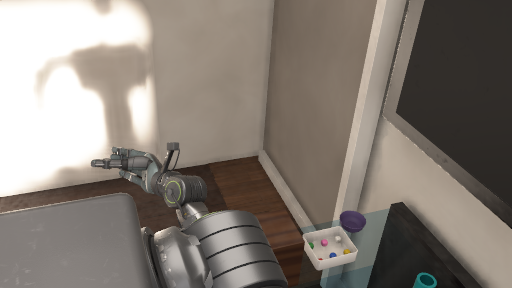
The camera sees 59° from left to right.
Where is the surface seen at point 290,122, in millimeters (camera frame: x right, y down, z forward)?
(202, -126, 2659)

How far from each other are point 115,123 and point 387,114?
176.9 centimetres

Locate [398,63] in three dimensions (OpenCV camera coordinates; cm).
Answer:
(43.0, -24.3, 136.6)

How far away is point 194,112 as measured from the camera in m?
2.844

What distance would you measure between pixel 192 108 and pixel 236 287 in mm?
2446

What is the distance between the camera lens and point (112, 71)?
2.522 m

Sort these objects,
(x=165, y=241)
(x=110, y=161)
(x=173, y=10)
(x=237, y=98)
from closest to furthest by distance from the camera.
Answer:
(x=165, y=241) < (x=110, y=161) < (x=173, y=10) < (x=237, y=98)

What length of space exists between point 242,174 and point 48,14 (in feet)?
4.845

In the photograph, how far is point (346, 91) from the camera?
201.3cm

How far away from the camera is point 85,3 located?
2.285m

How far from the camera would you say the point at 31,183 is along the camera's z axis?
272.2 cm

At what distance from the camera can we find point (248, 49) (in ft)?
8.978

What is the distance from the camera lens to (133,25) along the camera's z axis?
2426 mm

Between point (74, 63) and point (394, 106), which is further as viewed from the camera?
point (74, 63)

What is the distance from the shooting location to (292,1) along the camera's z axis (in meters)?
2.400

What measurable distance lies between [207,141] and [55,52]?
106.7cm

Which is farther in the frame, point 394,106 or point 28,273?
point 394,106

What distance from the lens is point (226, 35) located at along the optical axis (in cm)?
263.9

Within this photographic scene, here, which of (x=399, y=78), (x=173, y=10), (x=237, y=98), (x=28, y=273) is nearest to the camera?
(x=28, y=273)

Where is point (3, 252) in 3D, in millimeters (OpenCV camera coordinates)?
(-213, 92, 383)

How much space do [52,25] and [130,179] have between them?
1.494 meters

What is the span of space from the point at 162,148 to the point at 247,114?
59.4 centimetres
